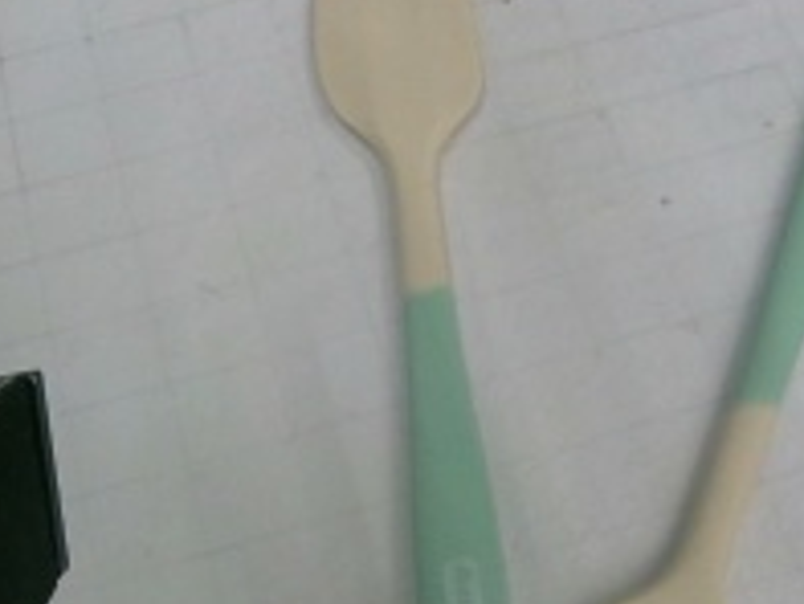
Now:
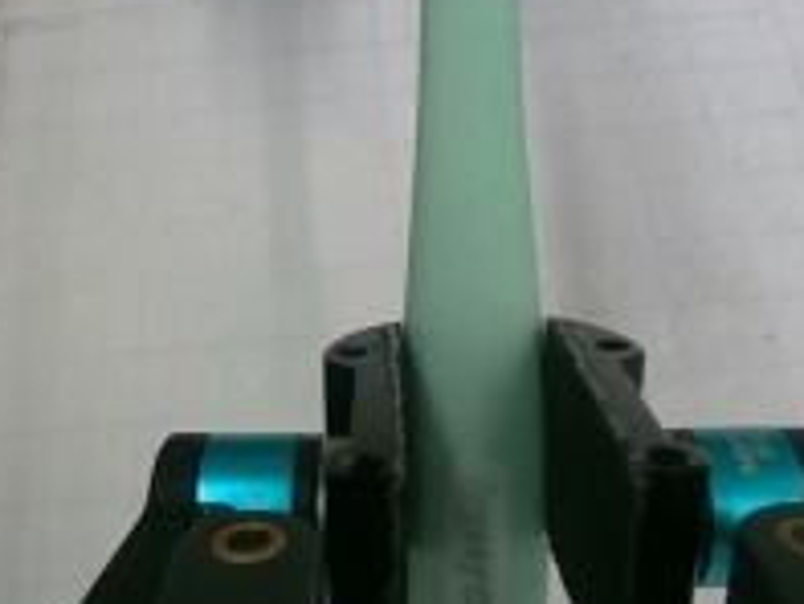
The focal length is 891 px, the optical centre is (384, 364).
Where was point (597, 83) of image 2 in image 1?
out of view
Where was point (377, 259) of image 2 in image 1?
out of view
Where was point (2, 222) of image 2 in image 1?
out of view
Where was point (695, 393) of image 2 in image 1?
out of view
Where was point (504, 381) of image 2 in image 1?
out of view
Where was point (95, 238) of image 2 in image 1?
out of view
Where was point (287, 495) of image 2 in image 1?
on the gripper
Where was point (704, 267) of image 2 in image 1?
out of view
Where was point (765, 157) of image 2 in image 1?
out of view
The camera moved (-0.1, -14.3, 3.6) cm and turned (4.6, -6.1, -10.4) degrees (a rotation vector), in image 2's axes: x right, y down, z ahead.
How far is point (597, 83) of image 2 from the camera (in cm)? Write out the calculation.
Match in image 1: out of view, so can't triangulate
Depth by eye ≈ 26.7 cm
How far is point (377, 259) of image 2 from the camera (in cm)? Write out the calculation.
Match in image 1: out of view, so can't triangulate
Depth by eye ≈ 24.6 cm
